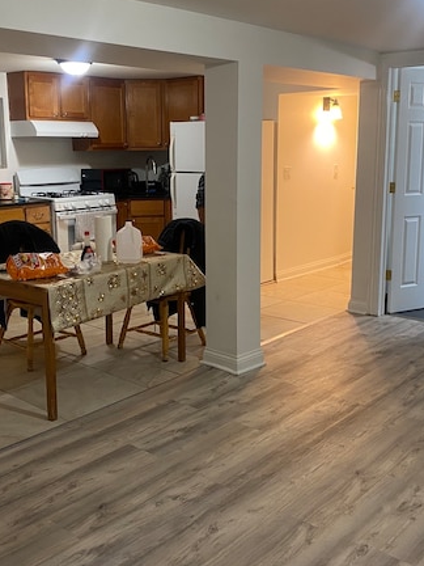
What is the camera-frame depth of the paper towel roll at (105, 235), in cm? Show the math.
Edges: (104, 215), (105, 262)
Actual size parallel to the image plane ≈ 28.2 cm
Size in the image = √((105 - 104)² + (262 - 215)²) = 47 px
Focal length ≈ 620 px
Distance from the camera = focal length · actual size / size in the image = 620 · 28.2 / 47 = 372.0 cm
